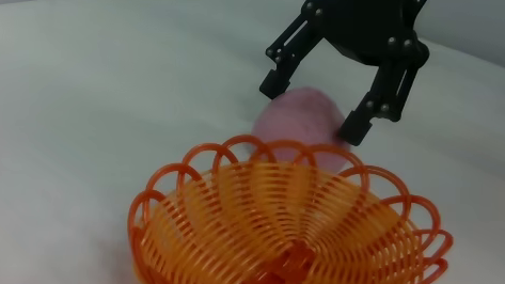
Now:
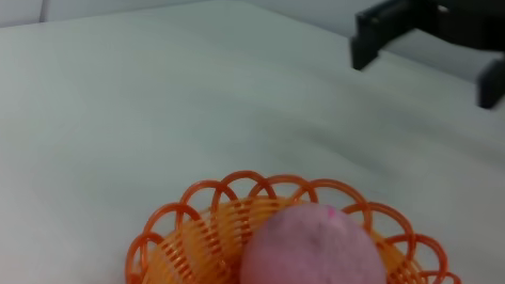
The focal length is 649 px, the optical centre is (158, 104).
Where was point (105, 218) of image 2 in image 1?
[110, 181]
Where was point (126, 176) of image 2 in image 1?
[131, 143]
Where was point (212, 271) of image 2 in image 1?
[213, 229]
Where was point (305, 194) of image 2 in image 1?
[304, 159]
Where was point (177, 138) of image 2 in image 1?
[182, 108]
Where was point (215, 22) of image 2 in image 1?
[222, 0]
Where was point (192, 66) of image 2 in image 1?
[198, 42]
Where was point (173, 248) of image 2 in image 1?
[174, 206]
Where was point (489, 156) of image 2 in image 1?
[491, 129]
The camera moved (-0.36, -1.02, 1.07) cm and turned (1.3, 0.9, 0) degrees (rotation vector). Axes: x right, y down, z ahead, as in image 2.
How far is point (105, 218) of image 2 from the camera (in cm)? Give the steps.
Same point in image 1: (110, 181)
Lens distortion: small
Without the rotation = (110, 181) rotated by (-1.3, -0.9, 0) degrees = (100, 196)
Parallax in y = 196 - 218 = -22 px
Pixels from centre = 196 - 104 = 92 px
Depth = (focal length · move down - pixels from centre · move ahead) / parallax = (649 · (-1.02) - 92 · 1.07) / (-22) = (-661.98 - 98.44) / (-22) = -760.42 / (-22) = 34.6 cm
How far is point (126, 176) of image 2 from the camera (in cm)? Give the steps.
Same point in image 1: (131, 143)
Lens distortion: small
Without the rotation = (131, 143) rotated by (-1.3, -0.9, 0) degrees = (121, 158)
Parallax in y = 158 - 176 = -18 px
Pixels from centre = 158 - 104 = 54 px
Depth = (focal length · move down - pixels from centre · move ahead) / parallax = (649 · (-1.02) - 54 · 1.07) / (-18) = (-661.98 - 57.78) / (-18) = -719.76 / (-18) = 40.0 cm
